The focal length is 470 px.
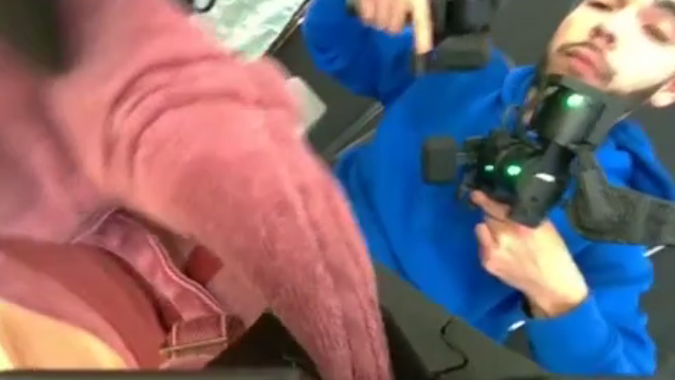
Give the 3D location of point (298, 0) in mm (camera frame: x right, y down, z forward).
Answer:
(-174, -836, 2062)

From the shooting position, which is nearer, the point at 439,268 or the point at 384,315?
the point at 384,315

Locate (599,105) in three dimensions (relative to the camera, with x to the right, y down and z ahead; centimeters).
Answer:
(26.8, -8.6, 49.3)

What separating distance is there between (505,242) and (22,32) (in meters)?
0.551

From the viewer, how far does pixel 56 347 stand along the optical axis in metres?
0.228

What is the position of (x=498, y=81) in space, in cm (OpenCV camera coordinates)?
(25.6, -17.3, 76.0)

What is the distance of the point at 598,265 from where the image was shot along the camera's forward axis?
25.72 inches

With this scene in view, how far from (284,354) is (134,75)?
0.246ft

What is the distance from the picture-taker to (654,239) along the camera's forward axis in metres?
0.476

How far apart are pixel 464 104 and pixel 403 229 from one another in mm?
222

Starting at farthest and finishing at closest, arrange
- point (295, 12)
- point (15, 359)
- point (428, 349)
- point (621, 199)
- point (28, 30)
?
point (295, 12)
point (621, 199)
point (15, 359)
point (28, 30)
point (428, 349)

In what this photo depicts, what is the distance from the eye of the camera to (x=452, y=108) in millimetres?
758

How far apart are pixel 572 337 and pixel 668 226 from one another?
171 millimetres

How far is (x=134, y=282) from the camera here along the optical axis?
0.476 feet

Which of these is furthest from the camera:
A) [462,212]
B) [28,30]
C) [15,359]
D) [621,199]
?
[462,212]

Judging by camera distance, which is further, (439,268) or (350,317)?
(439,268)

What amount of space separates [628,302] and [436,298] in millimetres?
255

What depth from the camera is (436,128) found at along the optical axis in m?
0.756

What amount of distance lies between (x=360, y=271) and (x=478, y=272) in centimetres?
67.0

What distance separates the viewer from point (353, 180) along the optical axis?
2.664ft

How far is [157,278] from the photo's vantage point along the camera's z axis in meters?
0.144

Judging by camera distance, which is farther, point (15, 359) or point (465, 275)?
point (465, 275)

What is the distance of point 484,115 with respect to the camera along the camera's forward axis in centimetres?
73.4
